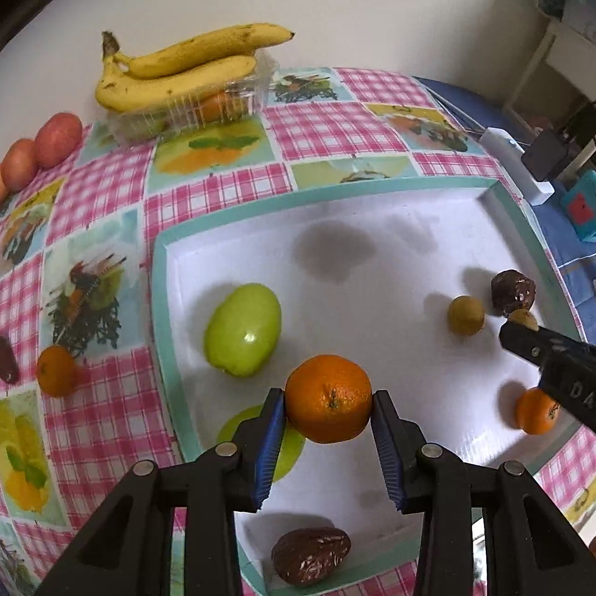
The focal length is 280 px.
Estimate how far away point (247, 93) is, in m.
0.20
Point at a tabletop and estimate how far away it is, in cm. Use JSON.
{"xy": [104, 196], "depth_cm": 18.1}
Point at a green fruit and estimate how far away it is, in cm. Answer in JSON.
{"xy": [243, 334], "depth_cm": 13.0}
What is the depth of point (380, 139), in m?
0.23
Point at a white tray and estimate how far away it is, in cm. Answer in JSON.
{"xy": [163, 284], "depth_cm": 15.0}
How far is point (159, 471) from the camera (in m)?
0.06
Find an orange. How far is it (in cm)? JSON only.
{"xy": [329, 397], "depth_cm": 10.0}
